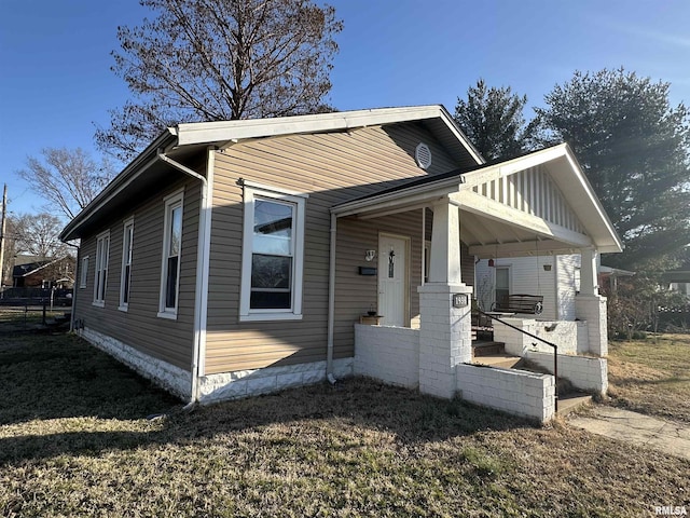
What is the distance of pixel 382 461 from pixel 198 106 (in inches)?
551

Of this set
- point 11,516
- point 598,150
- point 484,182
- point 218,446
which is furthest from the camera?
point 598,150

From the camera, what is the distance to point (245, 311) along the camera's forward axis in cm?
555

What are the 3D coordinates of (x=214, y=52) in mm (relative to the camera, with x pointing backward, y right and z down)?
(-13250, -4422, -6969)

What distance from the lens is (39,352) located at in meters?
8.92

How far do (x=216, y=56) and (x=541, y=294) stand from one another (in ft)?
48.9

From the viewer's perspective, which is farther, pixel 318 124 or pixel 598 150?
pixel 598 150

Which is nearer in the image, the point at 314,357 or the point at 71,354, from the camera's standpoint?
the point at 314,357

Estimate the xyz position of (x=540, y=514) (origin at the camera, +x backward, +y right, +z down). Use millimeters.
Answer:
(-2713, 1352, 1762)

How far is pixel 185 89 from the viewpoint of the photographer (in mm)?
13820

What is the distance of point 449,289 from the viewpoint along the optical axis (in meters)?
5.19

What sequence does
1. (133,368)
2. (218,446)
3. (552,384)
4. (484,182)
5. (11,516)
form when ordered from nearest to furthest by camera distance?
(11,516) → (218,446) → (552,384) → (484,182) → (133,368)

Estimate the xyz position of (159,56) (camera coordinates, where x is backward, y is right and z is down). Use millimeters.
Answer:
(-13273, -6289, -6836)

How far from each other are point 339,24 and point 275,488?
50.0 ft

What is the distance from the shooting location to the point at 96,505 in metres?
2.75

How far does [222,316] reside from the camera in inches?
211

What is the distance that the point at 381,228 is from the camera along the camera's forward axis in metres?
7.45

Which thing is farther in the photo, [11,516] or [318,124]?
[318,124]

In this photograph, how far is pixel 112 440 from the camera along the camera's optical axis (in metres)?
3.85

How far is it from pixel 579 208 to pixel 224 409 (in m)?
7.95

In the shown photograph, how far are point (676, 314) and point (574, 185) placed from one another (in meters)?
17.8

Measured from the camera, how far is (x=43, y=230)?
1602 inches

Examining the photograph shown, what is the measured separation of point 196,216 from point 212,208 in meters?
0.36
